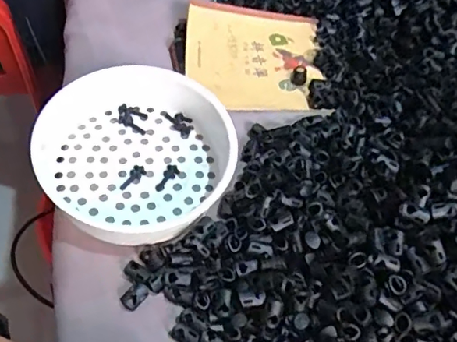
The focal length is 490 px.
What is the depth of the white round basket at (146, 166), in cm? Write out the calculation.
Opposite edges: (30, 154), (238, 154)
Real size: about 18.1 cm
Size in the image = 238 - 30 = 208 px
Distance = focal length * real size / size in the image = 490 * 18.1 / 208 = 42.6 cm
